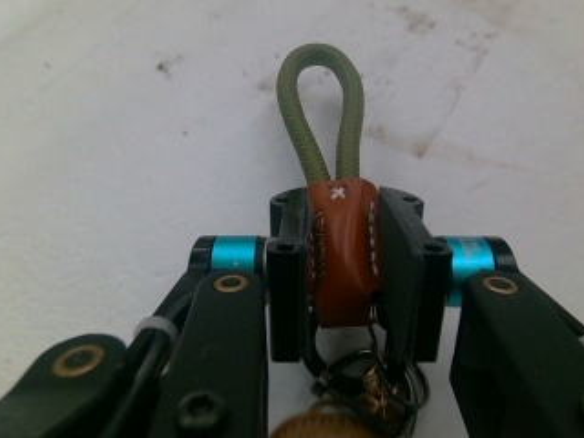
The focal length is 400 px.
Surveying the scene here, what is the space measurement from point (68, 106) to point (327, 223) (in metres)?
0.140

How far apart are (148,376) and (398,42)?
16.6 cm

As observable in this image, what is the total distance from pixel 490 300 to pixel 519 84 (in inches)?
4.84

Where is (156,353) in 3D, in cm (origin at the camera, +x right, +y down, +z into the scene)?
(-2.3, 2.3, 6.7)

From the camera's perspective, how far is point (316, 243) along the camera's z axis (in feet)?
0.315

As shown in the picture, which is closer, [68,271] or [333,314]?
[333,314]

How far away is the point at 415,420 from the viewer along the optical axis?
0.085 m

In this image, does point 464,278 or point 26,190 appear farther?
point 26,190

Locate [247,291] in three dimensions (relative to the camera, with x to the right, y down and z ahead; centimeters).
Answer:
(-0.8, 1.3, 7.2)

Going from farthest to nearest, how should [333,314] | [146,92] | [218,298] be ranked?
1. [146,92]
2. [333,314]
3. [218,298]

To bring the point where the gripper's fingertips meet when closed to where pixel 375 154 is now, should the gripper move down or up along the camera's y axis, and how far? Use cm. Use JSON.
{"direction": "up", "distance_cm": 3.1}

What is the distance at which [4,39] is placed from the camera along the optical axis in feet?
0.677

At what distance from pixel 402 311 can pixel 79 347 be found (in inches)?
2.29

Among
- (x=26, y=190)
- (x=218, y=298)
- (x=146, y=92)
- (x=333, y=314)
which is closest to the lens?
(x=218, y=298)

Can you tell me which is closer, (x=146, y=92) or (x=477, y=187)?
(x=477, y=187)

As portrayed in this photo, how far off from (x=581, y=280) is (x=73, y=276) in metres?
0.158

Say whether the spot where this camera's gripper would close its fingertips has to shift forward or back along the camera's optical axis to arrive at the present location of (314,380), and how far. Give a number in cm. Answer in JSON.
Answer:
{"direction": "back", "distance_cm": 2.4}

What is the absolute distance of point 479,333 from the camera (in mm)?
66

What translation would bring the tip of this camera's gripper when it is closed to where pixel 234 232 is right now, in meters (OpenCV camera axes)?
(-0.034, -0.003, 0.021)

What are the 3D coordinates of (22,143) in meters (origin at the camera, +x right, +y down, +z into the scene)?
(-0.110, -0.031, 0.167)

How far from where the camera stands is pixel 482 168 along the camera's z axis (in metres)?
0.135

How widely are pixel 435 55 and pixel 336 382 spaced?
142mm

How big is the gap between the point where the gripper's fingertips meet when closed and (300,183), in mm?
36

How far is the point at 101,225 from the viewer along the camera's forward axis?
141 mm

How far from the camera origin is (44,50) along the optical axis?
0.198m

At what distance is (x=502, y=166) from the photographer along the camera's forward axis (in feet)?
0.442

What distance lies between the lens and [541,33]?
167 millimetres
